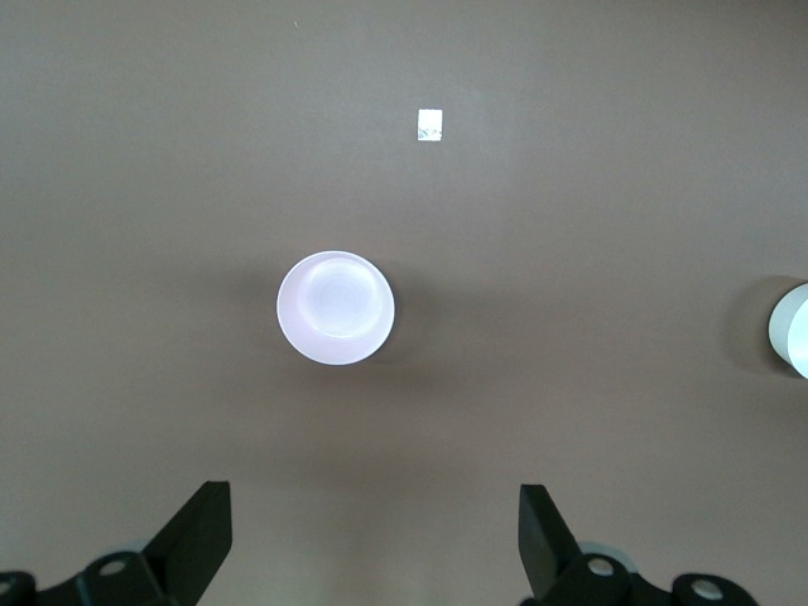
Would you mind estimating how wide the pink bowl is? Best guess: 12.5 cm.
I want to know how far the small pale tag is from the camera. Roughly 49.6 cm from the viewpoint.
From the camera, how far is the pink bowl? I'd estimate 53.8 cm.
